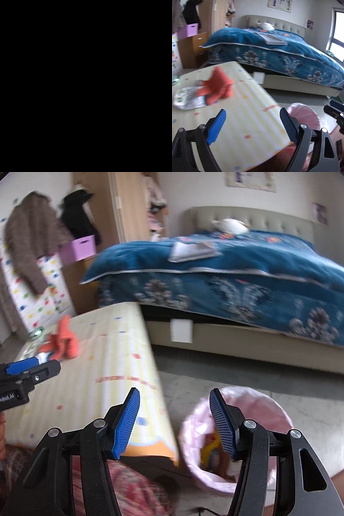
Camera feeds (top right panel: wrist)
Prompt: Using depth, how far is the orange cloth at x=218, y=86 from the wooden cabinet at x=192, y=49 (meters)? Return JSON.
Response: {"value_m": 1.282}

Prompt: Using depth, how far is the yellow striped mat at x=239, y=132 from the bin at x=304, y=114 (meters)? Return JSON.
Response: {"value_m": 0.483}

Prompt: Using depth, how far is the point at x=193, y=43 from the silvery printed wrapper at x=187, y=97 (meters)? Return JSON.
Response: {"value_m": 1.215}

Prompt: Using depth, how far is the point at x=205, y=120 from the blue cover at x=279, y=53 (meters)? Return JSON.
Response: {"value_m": 0.538}

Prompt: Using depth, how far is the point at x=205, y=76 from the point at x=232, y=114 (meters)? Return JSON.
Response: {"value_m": 0.232}

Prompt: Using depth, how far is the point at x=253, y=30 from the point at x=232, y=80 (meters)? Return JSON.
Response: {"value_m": 1.711}

